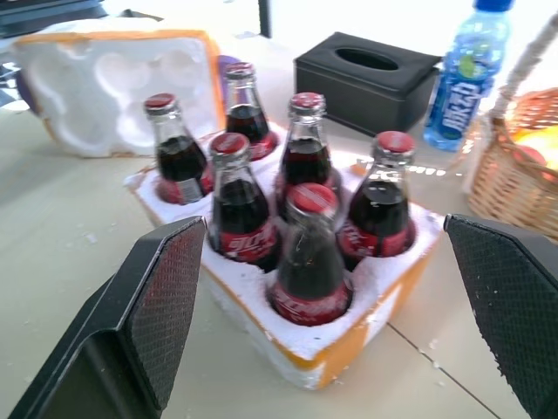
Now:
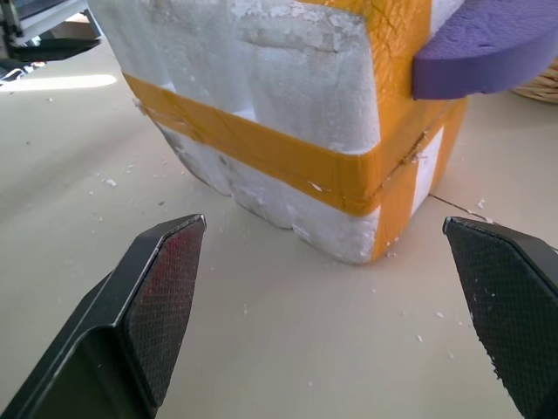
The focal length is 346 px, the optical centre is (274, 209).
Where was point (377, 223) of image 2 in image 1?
[321, 371]
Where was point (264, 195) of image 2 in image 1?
[227, 307]
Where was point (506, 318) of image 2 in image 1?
on the gripper
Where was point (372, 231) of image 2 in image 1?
[317, 376]
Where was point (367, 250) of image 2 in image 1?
[313, 384]
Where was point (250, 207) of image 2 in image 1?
[216, 304]
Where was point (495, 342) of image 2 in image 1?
on the gripper
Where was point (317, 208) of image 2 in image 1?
[270, 344]
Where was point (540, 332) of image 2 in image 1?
on the gripper
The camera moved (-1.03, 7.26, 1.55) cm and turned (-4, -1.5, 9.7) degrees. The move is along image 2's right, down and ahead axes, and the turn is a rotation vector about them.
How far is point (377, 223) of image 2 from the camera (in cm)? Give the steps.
Same point in image 1: (321, 371)
Lens distortion: small
Without the rotation = (321, 371) rotated by (4, 1.5, -9.7) degrees = (353, 333)
Shift in y = 333 - 223 = 110 px
Pixels from centre = 333 - 209 = 124 px
Depth = (focal length * move down - pixels from centre * move ahead) / shift = (346 * 7.26 - 124 * 1.55) / 110 = (2511.96 - 192.2) / 110 = 2319.76 / 110 = 21.1 cm
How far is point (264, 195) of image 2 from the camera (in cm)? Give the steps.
Same point in image 1: (227, 307)
Lens distortion: small
Without the rotation = (227, 307) rotated by (4, 1.5, -9.7) degrees = (252, 287)
Shift in y = 287 - 195 = 92 px
Pixels from centre = 287 - 209 = 78 px
Depth = (focal length * move down - pixels from centre * move ahead) / shift = (346 * 7.26 - 78 * 1.55) / 92 = (2511.96 - 120.9) / 92 = 2391.06 / 92 = 26.0 cm
